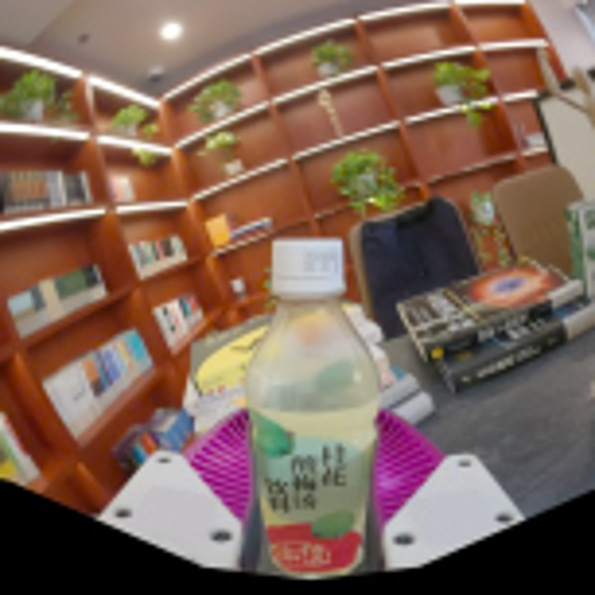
Query: I want to know how far the point at <526, 453> is from the camera. Use millimeters.
Result: ~202 millimetres
Query: What depth would a depth sensor at the camera report for the point at <83, 480>? Use millimeters.
Result: ~1057 millimetres
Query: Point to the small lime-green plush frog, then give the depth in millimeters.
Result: I don't see any small lime-green plush frog in this image.
Query: Do you have the grey table in sight? Answer yes or no.
Result: Yes
